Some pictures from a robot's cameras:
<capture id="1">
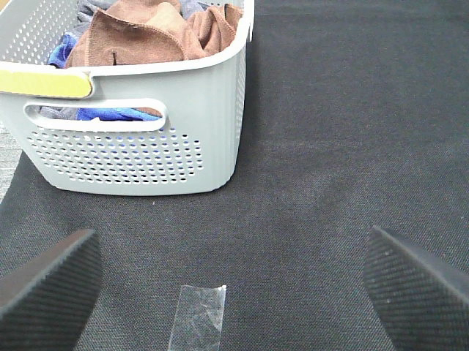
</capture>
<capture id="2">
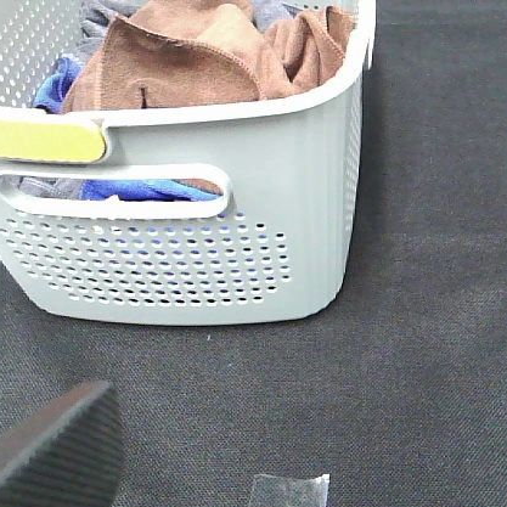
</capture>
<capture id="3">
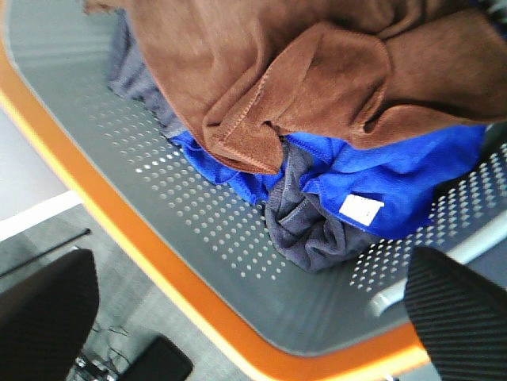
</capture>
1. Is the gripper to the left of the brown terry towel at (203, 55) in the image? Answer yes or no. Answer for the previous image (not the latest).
no
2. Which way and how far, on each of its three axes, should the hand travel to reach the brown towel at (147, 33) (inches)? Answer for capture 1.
left: 3.9 inches, up: 2.3 inches and forward: 14.5 inches
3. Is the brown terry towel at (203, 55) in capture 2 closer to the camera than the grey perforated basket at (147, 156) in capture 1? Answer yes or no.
no
